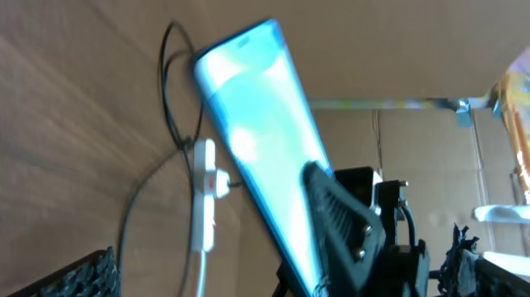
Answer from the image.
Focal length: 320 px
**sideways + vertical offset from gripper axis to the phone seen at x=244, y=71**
left 0.5 inches / up 1.6 inches

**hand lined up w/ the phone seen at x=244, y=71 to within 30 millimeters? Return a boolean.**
false

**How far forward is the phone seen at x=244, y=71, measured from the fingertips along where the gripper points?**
3.2 inches

